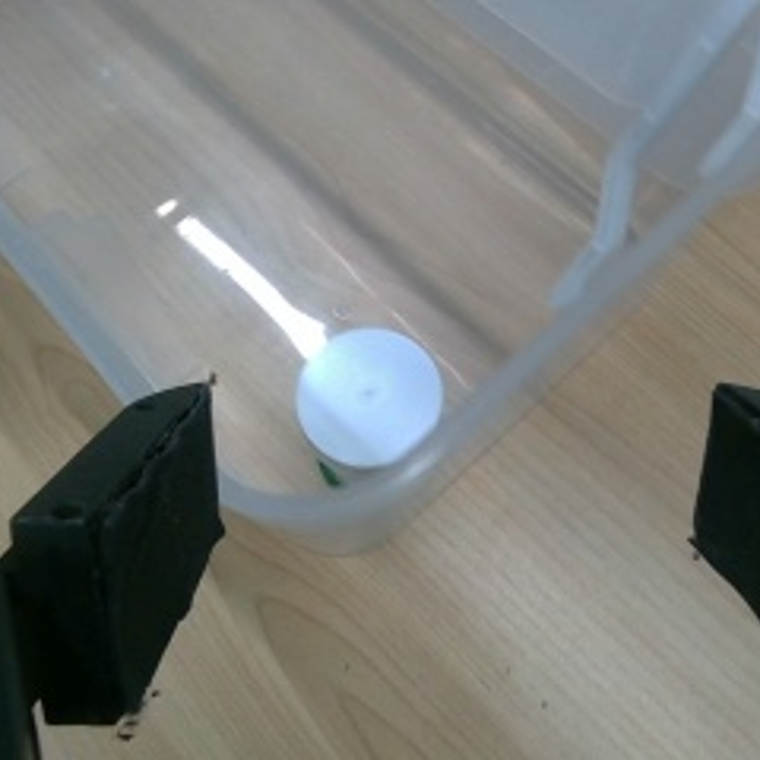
Range to the box at (549,270), in m? Round it. 0.26 m.
Does the white cap at (368,394) measure wider than 0.063 m across? No.
